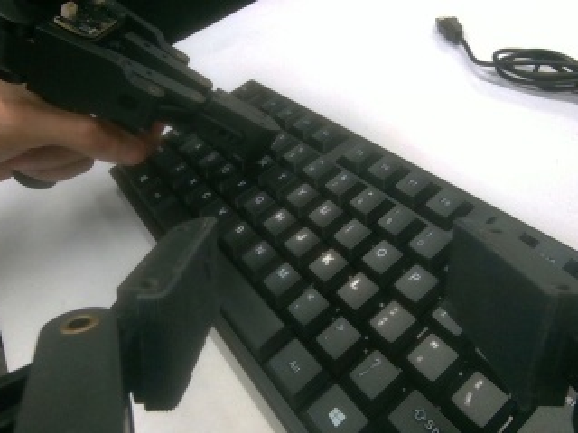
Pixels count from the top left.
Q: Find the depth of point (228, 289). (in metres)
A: That's 0.18 m.
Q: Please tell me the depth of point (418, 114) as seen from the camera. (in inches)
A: I'd estimate 10 in.
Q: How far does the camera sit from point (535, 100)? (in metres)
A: About 0.25 m.
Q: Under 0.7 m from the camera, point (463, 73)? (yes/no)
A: Yes
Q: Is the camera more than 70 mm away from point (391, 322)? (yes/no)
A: Yes
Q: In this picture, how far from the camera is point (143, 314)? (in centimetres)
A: It's roughly 7 cm from the lens.
